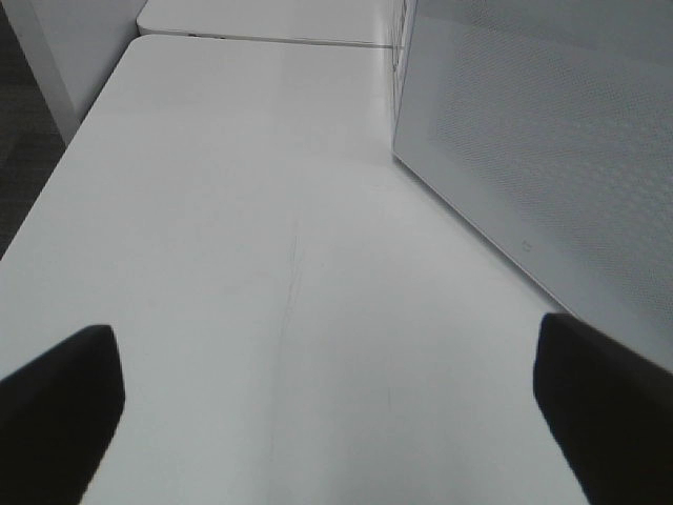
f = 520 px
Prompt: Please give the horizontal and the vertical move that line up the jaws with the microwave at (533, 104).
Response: 0.144 meters to the right; 0.024 meters up

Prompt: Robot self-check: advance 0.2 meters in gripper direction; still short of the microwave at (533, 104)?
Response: yes

